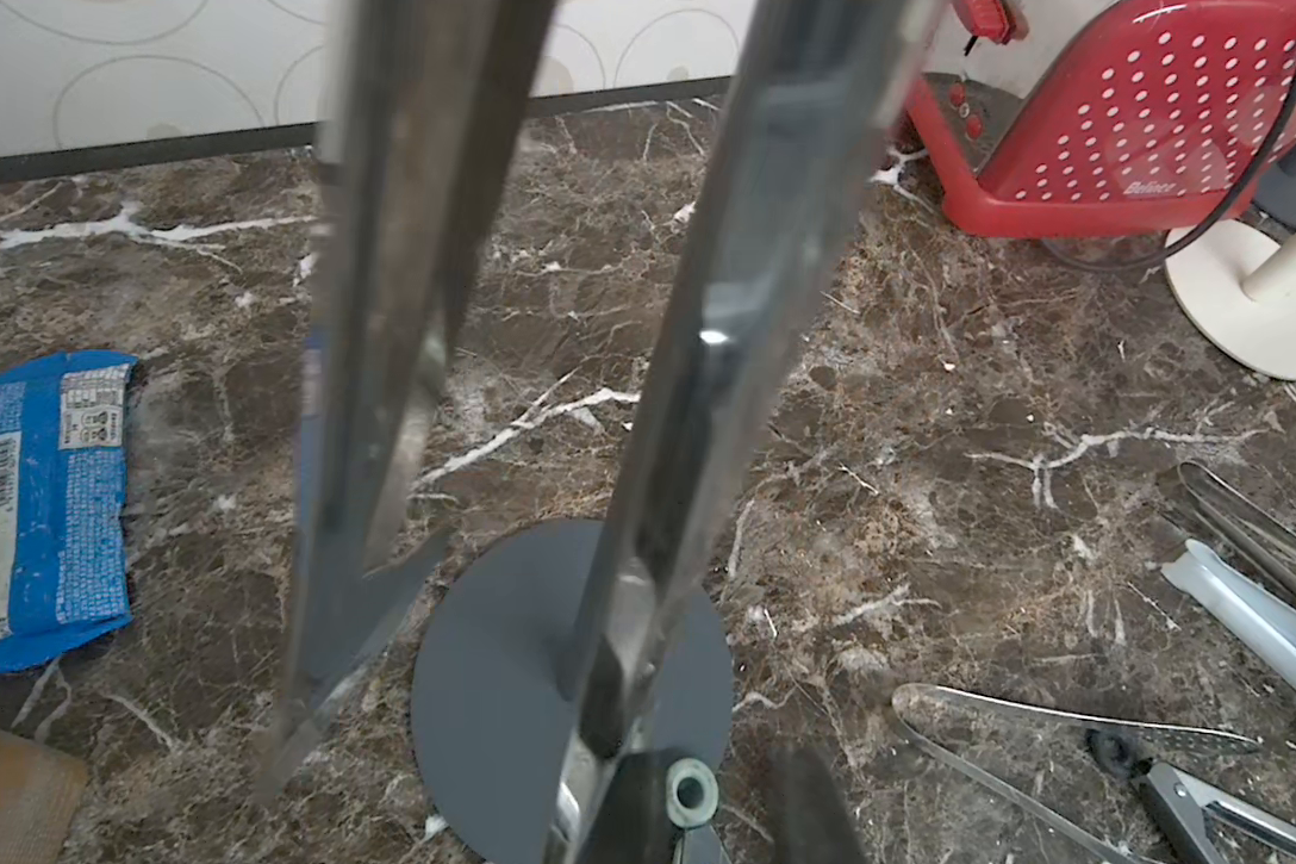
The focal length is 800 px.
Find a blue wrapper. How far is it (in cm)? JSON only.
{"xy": [39, 507], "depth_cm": 33.0}
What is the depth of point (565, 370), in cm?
43.6
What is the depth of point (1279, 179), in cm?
68.3
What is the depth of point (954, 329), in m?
0.515
